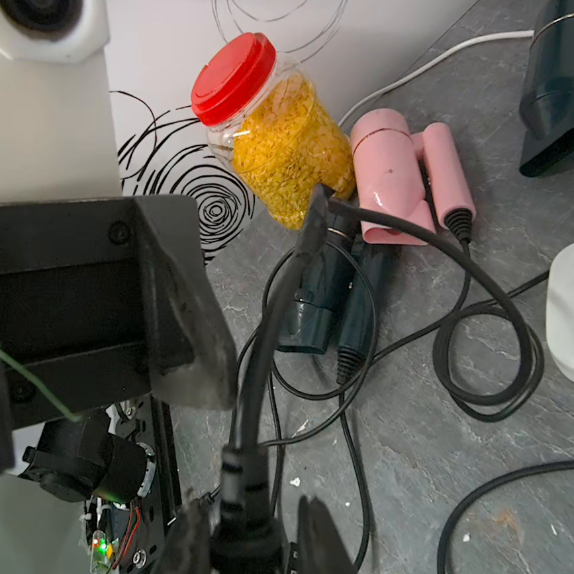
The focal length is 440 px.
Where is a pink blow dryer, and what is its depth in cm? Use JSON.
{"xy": [387, 147], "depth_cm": 46.3}
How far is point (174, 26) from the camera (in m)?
0.58
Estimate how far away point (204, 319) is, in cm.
10.4
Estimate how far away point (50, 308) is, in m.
0.15
